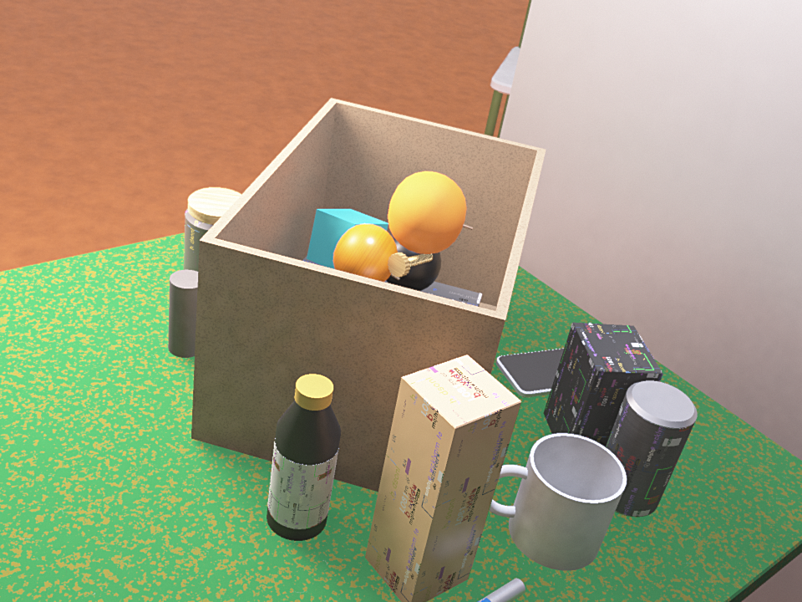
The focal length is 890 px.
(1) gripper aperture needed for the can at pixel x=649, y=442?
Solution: 6.3 centimetres
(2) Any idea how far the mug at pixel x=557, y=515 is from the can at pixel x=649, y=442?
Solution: 11.7 centimetres
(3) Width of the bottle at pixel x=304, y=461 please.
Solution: 5.2 centimetres
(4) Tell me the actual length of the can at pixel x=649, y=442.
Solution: 13.3 centimetres
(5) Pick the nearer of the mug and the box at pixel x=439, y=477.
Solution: The box
